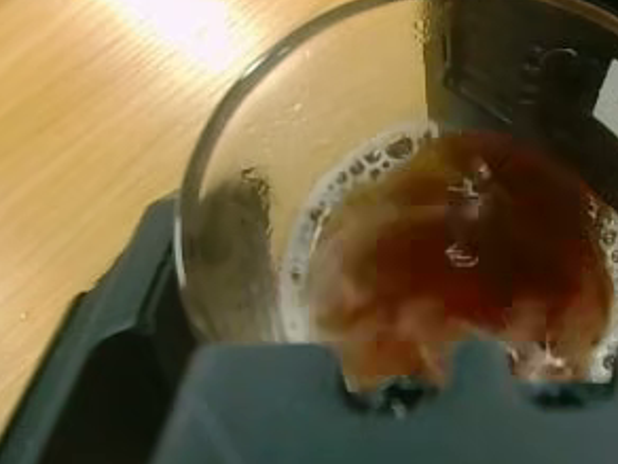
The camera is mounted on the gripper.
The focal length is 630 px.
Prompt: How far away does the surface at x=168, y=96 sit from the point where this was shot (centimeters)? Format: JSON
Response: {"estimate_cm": 23.5}

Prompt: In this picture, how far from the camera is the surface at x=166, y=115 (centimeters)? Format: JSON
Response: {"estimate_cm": 23.1}

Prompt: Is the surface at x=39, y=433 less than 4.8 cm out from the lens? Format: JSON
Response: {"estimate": false}

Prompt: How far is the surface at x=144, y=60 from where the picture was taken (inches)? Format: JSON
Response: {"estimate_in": 9.6}

